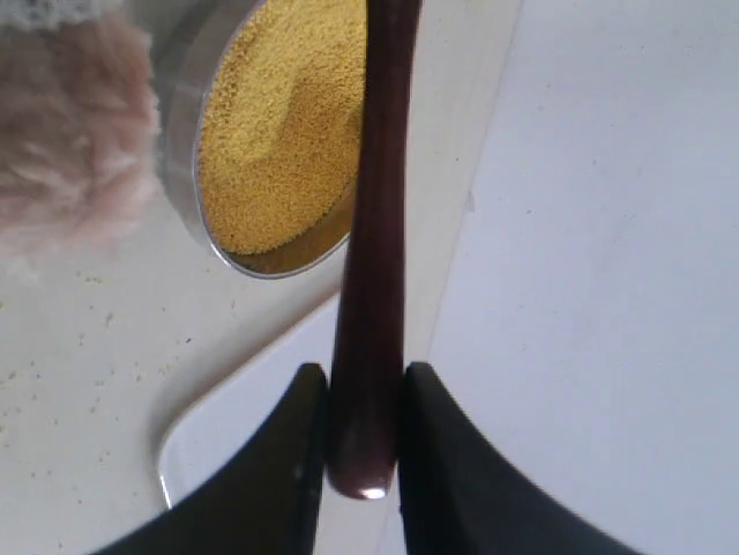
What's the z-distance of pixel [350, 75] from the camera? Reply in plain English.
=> Roughly 11.3 inches.
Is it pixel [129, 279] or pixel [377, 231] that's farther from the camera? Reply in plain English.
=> Pixel [129, 279] is more distant.
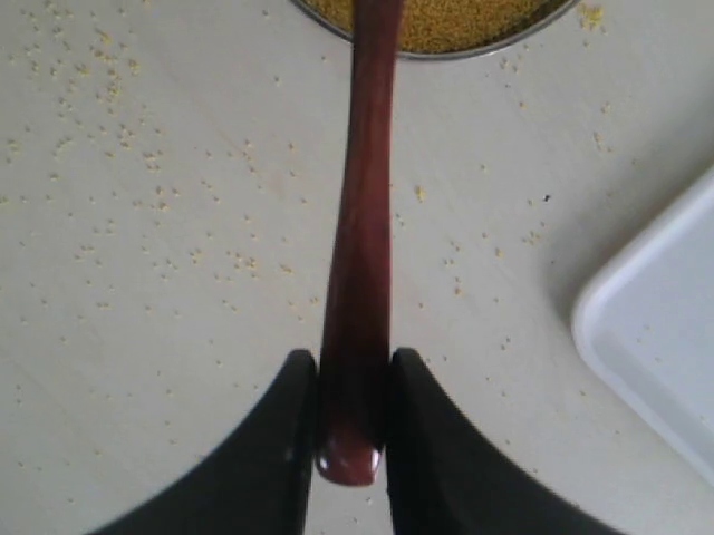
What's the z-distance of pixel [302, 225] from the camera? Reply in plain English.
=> Roughly 10.4 inches.
